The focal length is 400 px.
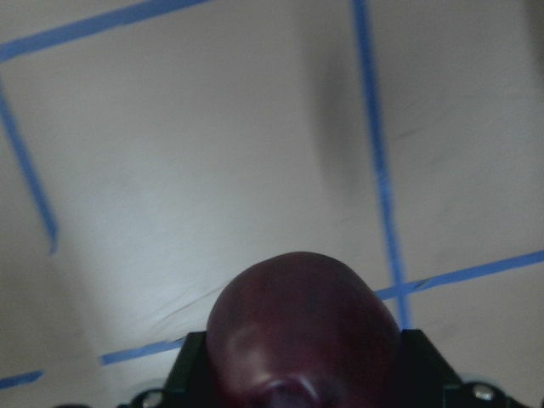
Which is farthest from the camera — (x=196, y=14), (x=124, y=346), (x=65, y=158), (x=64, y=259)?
(x=124, y=346)

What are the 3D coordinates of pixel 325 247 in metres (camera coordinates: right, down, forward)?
(0.039, 0.033, 0.299)

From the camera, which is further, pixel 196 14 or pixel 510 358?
pixel 510 358

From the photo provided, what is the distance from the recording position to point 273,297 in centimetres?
13.9

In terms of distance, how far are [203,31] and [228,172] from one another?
0.094m

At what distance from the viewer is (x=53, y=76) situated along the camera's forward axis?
25.9 centimetres

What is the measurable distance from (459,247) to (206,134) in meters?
0.206

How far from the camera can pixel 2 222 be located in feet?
0.948

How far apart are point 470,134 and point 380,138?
0.063 meters

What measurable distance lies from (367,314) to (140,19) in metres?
0.224

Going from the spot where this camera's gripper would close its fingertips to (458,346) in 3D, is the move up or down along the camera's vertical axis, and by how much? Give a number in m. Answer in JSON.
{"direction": "down", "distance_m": 0.061}

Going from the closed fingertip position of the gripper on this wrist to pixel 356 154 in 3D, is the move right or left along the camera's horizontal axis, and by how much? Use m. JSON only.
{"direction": "right", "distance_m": 0.046}

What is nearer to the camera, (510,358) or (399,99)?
(399,99)

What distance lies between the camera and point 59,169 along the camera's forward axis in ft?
0.912

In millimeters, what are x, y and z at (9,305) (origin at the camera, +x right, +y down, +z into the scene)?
(-208, 80, 310)

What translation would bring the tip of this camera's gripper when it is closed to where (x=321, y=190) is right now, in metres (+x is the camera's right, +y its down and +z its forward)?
(0.023, -0.067, 0.125)

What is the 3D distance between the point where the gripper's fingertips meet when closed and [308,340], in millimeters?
39

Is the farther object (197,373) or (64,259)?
(64,259)

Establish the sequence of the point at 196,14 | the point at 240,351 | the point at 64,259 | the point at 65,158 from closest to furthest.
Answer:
the point at 240,351, the point at 196,14, the point at 65,158, the point at 64,259

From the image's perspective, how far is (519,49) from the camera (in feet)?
0.848

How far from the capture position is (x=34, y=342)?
1.050ft

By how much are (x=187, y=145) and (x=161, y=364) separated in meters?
0.185

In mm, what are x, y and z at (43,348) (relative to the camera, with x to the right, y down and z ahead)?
(-188, 118, 321)

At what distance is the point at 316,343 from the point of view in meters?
0.124

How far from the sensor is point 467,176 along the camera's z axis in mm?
284

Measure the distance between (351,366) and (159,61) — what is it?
8.67 inches

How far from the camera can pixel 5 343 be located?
32.0 centimetres
